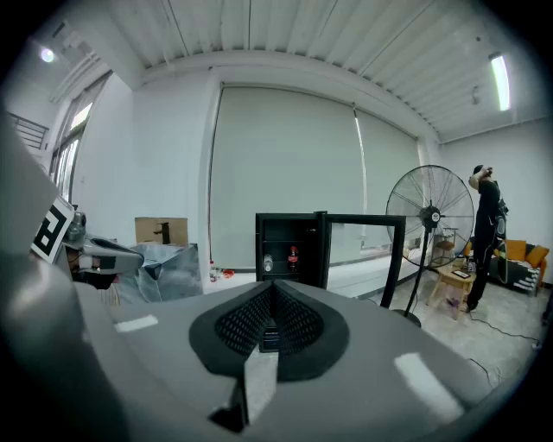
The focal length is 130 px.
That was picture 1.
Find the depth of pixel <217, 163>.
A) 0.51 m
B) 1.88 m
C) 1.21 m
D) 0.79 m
C

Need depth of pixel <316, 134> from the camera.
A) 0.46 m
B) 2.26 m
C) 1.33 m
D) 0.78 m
C

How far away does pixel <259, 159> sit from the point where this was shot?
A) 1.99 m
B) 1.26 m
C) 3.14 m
B

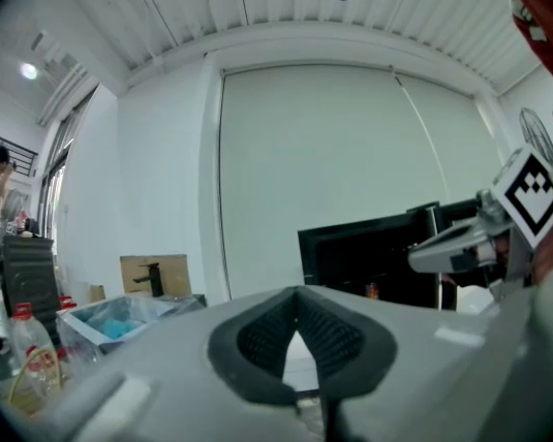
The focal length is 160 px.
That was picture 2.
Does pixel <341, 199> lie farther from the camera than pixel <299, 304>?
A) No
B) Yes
B

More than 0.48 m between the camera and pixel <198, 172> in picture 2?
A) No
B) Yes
B

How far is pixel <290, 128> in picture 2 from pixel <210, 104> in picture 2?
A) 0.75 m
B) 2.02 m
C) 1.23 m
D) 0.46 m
A

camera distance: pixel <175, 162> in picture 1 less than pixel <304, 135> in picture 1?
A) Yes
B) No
A

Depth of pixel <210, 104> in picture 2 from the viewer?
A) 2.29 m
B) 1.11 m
B

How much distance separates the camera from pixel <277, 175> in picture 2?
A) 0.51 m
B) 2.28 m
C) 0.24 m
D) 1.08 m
D

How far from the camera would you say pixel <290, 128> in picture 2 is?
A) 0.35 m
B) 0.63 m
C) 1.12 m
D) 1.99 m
C

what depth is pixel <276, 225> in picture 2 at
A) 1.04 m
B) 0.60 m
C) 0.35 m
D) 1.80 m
A

